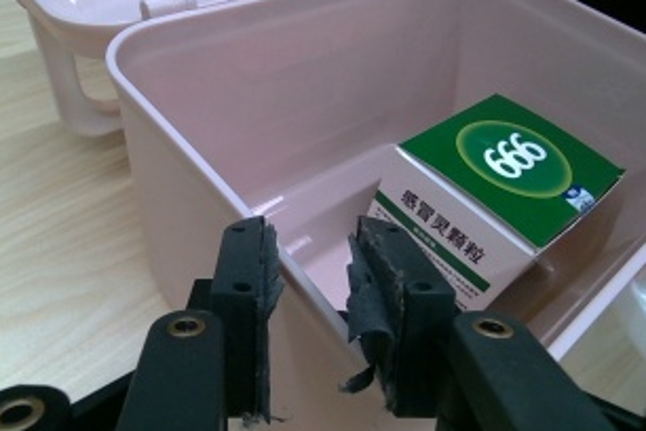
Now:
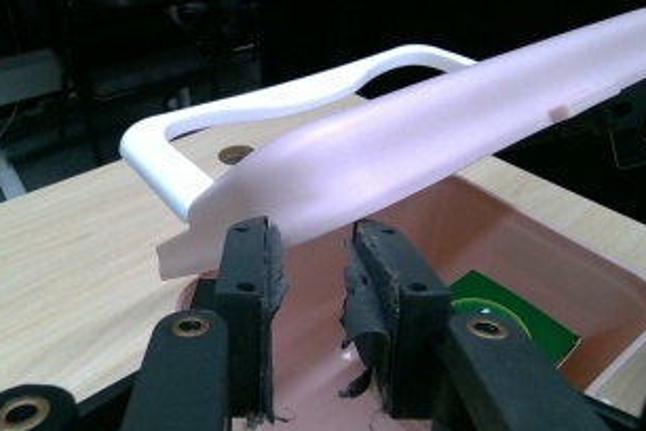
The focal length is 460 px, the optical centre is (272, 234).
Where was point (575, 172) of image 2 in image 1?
hidden
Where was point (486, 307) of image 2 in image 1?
[515, 129]
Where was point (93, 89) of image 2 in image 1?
out of view
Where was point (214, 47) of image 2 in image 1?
out of view
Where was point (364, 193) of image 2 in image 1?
moved
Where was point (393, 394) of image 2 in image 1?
on the gripper
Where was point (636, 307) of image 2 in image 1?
out of view
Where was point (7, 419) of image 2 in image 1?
on the gripper
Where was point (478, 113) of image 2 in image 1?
out of view
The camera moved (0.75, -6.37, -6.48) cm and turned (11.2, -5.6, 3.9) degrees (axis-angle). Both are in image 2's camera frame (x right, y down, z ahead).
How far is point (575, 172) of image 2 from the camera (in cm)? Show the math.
Match in image 1: hidden, so can't triangulate
Depth by eye ~ 90.1 cm
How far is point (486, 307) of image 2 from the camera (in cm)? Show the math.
Match in image 1: (515, 129)
Lens distortion: small
Corrected for the turn = (515, 129) rotated by (-11.2, 5.6, -3.9) degrees = (563, 199)
Shift in y = 199 - 307 = -108 px
Pixels from centre = 199 - 234 = -35 px
Depth = (focal length * move down - pixels from centre * move ahead) / shift = (460 * (-6.37) - (-35) * (-6.48)) / (-108) = (-2930.2 - 226.8) / (-108) = -3157 / (-108) = 29.2 cm
